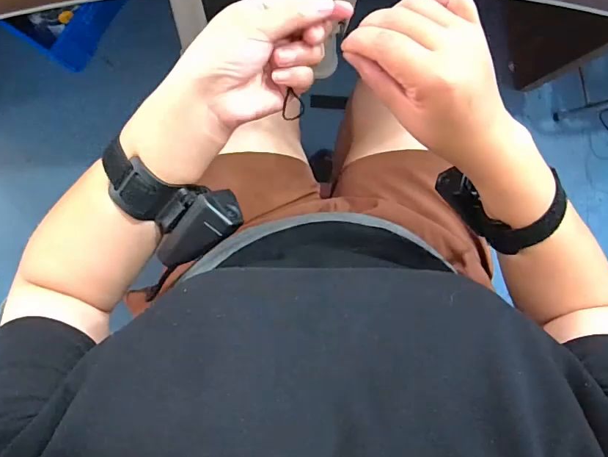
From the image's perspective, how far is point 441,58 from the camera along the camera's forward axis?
238 mm

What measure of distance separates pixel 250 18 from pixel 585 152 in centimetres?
126.9

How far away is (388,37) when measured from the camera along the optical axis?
24.2 cm

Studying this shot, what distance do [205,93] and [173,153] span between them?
0.047 metres

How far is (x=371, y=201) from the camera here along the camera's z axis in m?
0.508

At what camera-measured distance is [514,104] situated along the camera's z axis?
118.4 cm

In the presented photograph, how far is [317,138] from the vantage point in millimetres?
1061

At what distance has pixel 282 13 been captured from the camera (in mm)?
264

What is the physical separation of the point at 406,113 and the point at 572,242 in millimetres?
173

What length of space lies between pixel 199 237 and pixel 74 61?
3.072 ft

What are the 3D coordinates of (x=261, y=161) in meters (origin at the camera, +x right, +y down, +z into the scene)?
(-0.048, -0.076, 0.511)

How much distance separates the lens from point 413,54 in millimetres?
238

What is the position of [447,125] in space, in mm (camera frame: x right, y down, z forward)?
(86, -59, 255)

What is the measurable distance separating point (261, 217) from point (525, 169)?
0.953ft

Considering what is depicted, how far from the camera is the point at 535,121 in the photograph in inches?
46.74

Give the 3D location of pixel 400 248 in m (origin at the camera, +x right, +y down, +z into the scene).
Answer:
(0.096, 0.021, 0.444)

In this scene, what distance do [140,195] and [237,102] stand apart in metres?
0.091

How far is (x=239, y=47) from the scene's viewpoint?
26.3 cm
